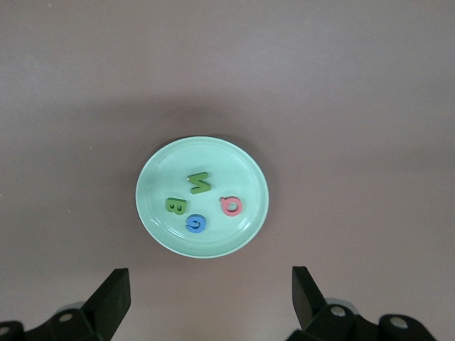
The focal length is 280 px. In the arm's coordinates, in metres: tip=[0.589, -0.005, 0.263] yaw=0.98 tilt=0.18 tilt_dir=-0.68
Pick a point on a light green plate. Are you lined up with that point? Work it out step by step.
Light green plate: at (234, 175)
Going straight down, the gripper lands at: (222, 160)
Offset right in the picture ≈ 0.018 m
Offset up in the picture ≈ -0.025 m
Picture right, in the arm's axes = (cos(yaw), sin(yaw)) = (cos(0.98), sin(0.98)) = (0.557, 0.830)
Picture up, in the arm's axes = (-sin(yaw), cos(yaw)) = (-0.830, 0.557)
Move = offset right × picture right + offset up × picture up = 0.018 × (0.557, 0.830) + (-0.025) × (-0.830, 0.557) = (0.031, 0.001) m
New position = tip + move = (0.589, -0.005) + (0.031, 0.001) = (0.620, -0.004) m
Distance to move = √(0.031² + 0.001²) = 0.031 m
Lined up (within 0.02 m)? 0.031 ≥ 0.02, so no
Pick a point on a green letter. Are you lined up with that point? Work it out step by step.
Green letter: at (196, 179)
Going straight down, the gripper lands at: (222, 160)
Offset right in the picture ≈ -0.040 m
Offset up in the picture ≈ -0.029 m
Picture right, in the arm's axes = (cos(yaw), sin(yaw)) = (cos(0.98), sin(0.98)) = (0.557, 0.830)
Picture up, in the arm's axes = (-sin(yaw), cos(yaw)) = (-0.830, 0.557)
Move = offset right × picture right + offset up × picture up = -0.040 × (0.557, 0.830) + (-0.029) × (-0.830, 0.557) = (0.002, -0.049) m
New position = tip + move = (0.589, -0.005) + (0.002, -0.049) = (0.591, -0.054) m
Distance to move = √(0.002² + (-0.049)²) = 0.049 m
Lined up (within 0.02 m)? 0.049 ≥ 0.02, so no
